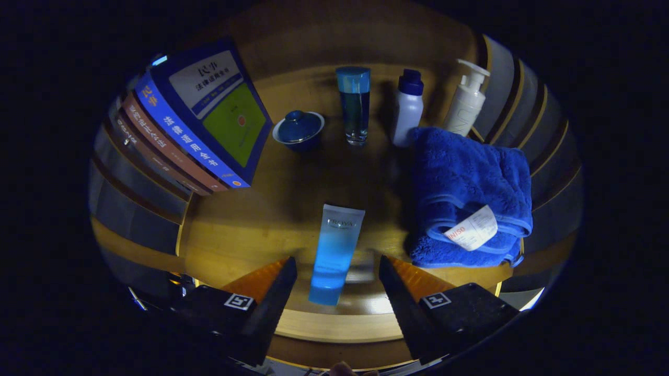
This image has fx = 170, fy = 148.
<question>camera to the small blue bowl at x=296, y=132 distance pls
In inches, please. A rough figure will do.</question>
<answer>9</answer>
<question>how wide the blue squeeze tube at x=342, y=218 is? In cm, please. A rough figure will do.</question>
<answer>4</answer>
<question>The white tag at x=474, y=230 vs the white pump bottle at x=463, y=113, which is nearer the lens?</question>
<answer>white tag</answer>
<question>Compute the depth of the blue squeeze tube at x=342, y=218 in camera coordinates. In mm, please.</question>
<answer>195</answer>
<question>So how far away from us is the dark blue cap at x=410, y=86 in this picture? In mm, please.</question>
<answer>144</answer>
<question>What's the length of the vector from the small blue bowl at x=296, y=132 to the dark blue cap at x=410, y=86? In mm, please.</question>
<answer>164</answer>
